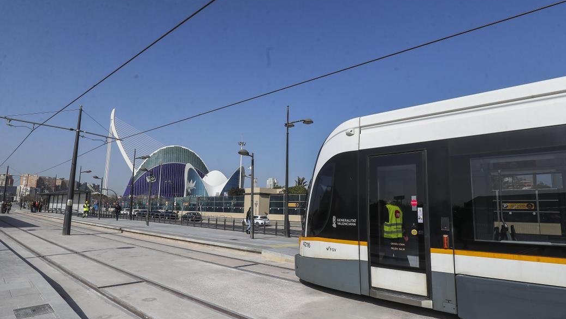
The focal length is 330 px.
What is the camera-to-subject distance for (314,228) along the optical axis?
6.33 meters

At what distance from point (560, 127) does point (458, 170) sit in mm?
1288

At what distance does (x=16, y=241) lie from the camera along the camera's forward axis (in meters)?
15.1

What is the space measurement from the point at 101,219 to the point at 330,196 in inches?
1494

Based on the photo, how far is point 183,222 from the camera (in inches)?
1216

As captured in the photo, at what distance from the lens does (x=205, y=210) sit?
49825 mm

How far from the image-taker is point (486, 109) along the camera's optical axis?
4801 mm

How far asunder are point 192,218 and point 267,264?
25.2 metres

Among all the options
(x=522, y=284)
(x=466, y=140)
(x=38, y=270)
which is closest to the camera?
(x=522, y=284)

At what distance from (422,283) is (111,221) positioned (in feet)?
106

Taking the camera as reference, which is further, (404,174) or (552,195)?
(404,174)

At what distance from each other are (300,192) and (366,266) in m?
59.9

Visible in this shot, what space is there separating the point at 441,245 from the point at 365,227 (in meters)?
1.23

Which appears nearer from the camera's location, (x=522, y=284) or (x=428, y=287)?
(x=522, y=284)

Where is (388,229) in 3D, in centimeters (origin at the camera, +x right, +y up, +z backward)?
(176, -117, -543)

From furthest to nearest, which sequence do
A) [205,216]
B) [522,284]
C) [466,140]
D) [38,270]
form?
[205,216] → [38,270] → [466,140] → [522,284]

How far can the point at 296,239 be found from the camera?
18132 millimetres

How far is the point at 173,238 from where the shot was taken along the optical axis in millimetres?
16639

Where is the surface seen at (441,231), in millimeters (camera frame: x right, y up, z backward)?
(2360, -1072, -4851)

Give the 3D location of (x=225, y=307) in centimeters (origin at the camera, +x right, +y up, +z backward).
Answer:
(-98, -253, -554)

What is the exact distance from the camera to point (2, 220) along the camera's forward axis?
102 feet

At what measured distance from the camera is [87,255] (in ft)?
36.2

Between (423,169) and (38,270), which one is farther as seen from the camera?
(38,270)
